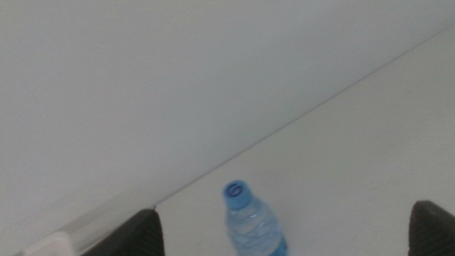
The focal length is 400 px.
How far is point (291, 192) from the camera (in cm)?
65.1
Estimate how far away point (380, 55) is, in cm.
80.0
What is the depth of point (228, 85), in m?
0.647
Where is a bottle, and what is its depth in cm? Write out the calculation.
Location: (253, 237)
Edge pixels: (231, 239), (276, 217)
Apparent span = √((276 - 231)² + (239 - 217)²) = 50 px
Actual span ≈ 6.2 cm
Distance from the camera = focal length · actual span / apparent span = 400 · 6.2 / 50 = 49.6 cm
